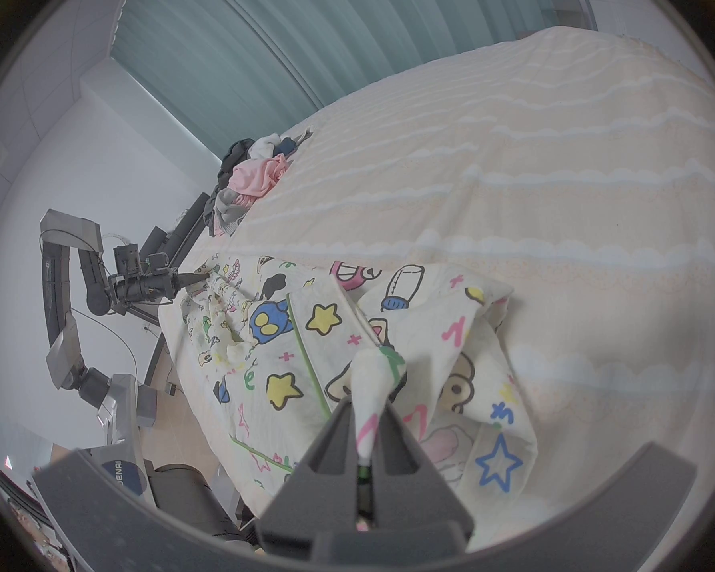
Question: Looking at this photo, what's the depth of the point at (294, 252)?
Answer: 27.0 centimeters.

Question: Checking: how far is the point at (268, 116) from my camera right now?
Answer: 142.2 centimeters.

Question: how much farther is the point at (242, 369) compared to the point at (374, 343)
Answer: 4.5 centimeters.

